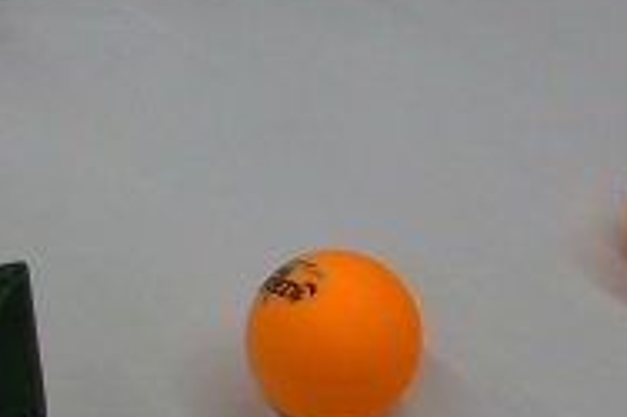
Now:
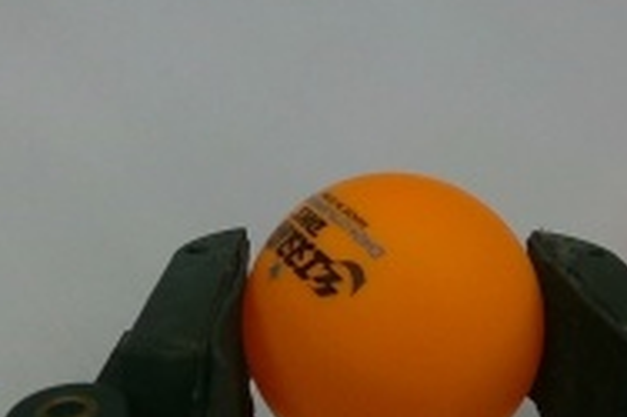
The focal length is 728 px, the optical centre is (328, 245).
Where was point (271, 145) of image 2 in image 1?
[263, 186]
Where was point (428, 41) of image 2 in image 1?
[390, 112]
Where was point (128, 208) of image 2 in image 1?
[143, 233]
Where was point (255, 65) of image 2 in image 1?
[246, 131]
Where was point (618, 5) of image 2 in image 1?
[546, 84]
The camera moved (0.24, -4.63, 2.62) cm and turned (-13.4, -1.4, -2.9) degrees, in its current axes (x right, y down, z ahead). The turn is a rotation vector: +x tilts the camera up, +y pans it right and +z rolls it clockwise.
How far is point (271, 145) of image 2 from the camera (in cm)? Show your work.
In image 1: (263, 186)
Lens distortion: small
With the camera's turn undone = (263, 186) rotated by (13.4, 1.4, 2.9) degrees = (286, 5)
Shift in y = 5 - 145 = -140 px
Pixels from centre = 5 - 245 = -240 px
Depth = (focal length * move down - pixels from centre * move ahead) / shift = (728 * (-4.63) - (-240) * 2.62) / (-140) = (-3370.64 - (-628.8)) / (-140) = -2741.84 / (-140) = 19.6 cm
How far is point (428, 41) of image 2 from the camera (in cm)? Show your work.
In image 1: (390, 112)
Lens distortion: small
With the camera's turn undone = (390, 112) rotated by (13.4, 1.4, 2.9) degrees = (425, -72)
Shift in y = -72 - 41 = -113 px
Pixels from centre = -72 - 245 = -317 px
Depth = (focal length * move down - pixels from centre * move ahead) / shift = (728 * (-4.63) - (-317) * 2.62) / (-113) = (-3370.64 - (-830.54)) / (-113) = -2540.1 / (-113) = 22.5 cm
